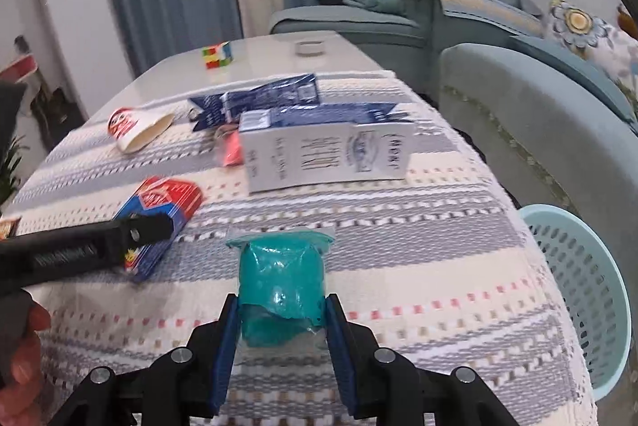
The teal sand-filled bag is approximately 0.039 m in width.
The distance from the camera to the striped tablecloth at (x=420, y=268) is 0.160 m.
A string stretched from the striped tablecloth to the teal sand-filled bag at (x=281, y=277) would measure 0.097 m.
The teal sand-filled bag is at a depth of 0.119 m.
